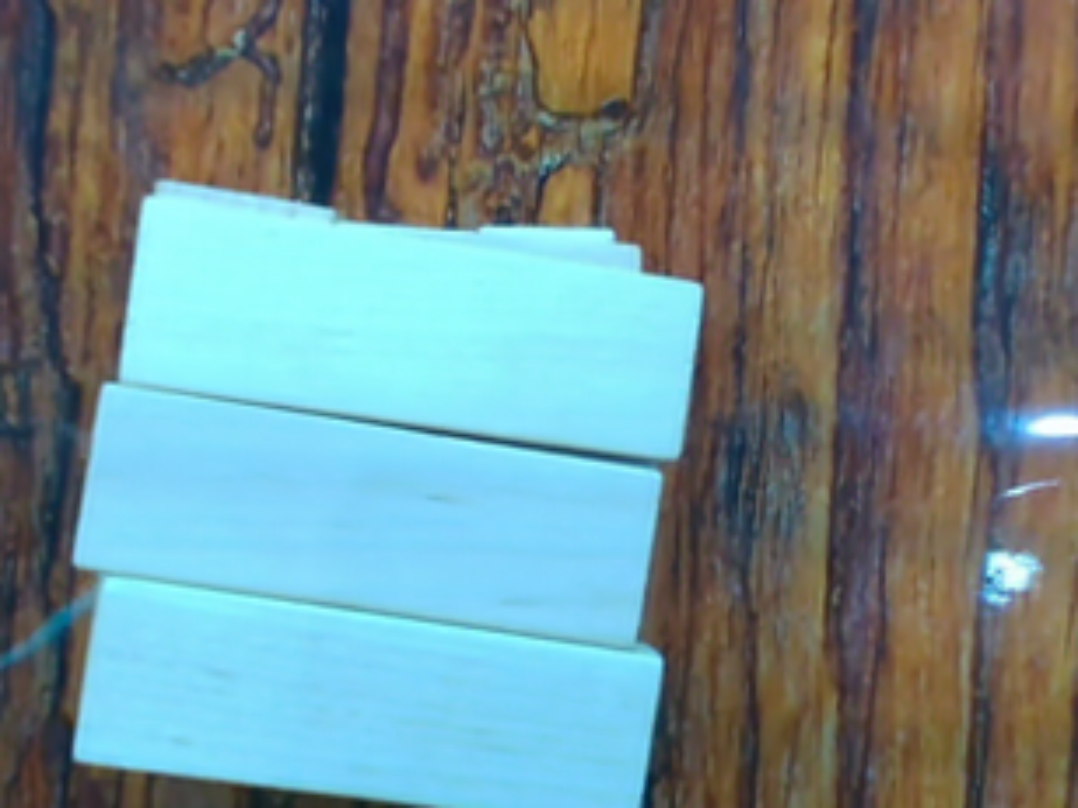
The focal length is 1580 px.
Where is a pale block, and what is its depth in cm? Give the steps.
Location: (260, 694)
Edges: (89, 668), (647, 744)
Size in pixels = √((647 − 89)² + (744 − 668)²) = 563 px
Real size ≈ 7.5 cm
Depth = focal length × real size ÷ size in pixels = 1580 × 7.5 ÷ 563 = 21.0 cm
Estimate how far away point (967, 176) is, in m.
0.308
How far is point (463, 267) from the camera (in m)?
0.213
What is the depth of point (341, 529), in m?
0.211
